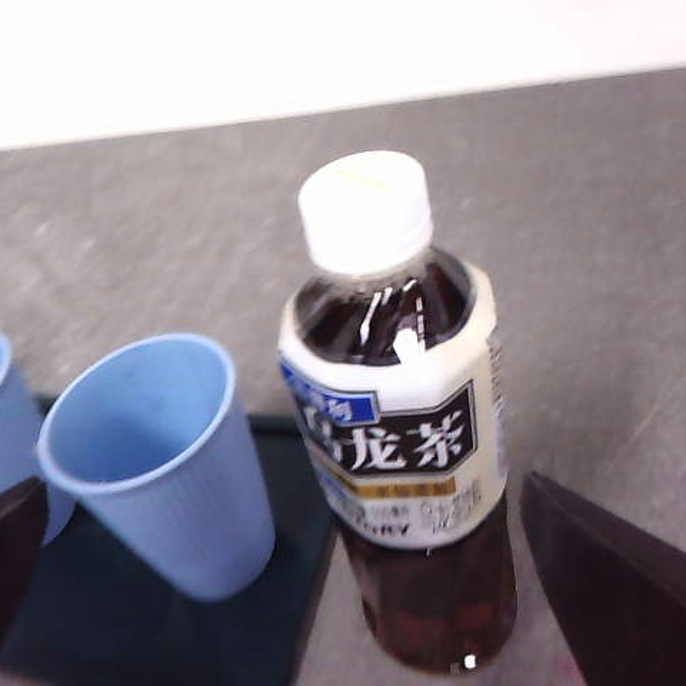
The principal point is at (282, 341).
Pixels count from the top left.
Give the position of the bottle in the camera frame (x right, y down, z forward), in millimeters.
26, 1, 158
